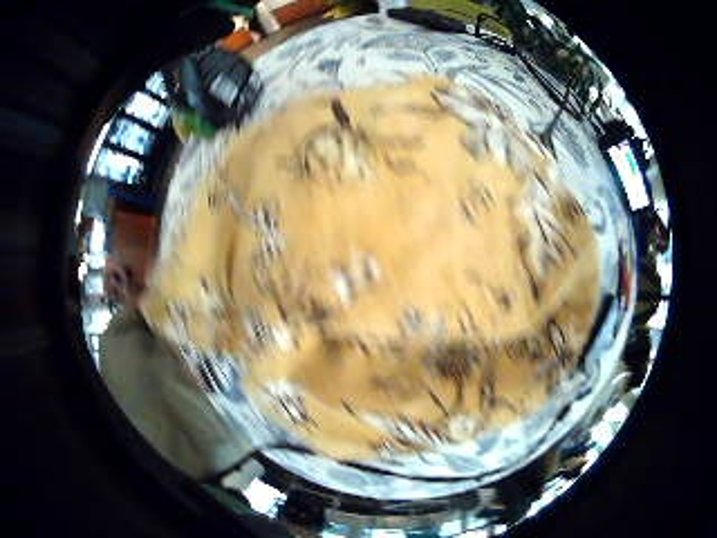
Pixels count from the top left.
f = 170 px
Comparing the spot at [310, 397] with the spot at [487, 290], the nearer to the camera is the spot at [487, 290].
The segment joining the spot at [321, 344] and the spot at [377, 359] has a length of 35 millimeters.
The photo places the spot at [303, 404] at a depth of 91 millimeters.
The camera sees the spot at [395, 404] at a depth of 72 millimeters.
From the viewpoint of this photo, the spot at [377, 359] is 84 millimeters away.
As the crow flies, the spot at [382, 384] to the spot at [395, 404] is 14 millimeters.
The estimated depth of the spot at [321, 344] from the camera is 95 millimeters.
